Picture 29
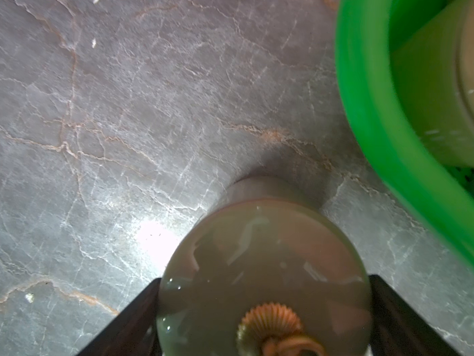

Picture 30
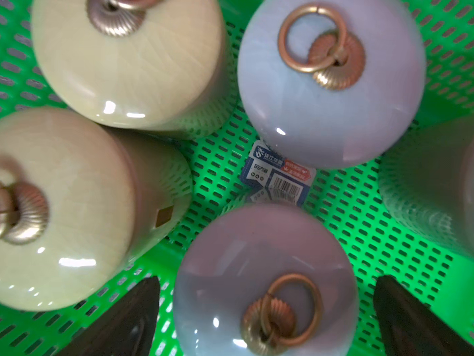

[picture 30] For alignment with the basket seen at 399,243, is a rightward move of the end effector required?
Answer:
Yes
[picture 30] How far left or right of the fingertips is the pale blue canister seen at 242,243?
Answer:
0.3 inches left
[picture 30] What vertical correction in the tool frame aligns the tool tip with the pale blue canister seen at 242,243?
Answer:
0.8 inches up
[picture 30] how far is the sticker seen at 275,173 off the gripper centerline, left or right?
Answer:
0.4 inches right
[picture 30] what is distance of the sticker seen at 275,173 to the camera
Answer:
7.2 inches
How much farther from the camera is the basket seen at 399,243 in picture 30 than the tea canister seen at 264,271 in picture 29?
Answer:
4.2 inches
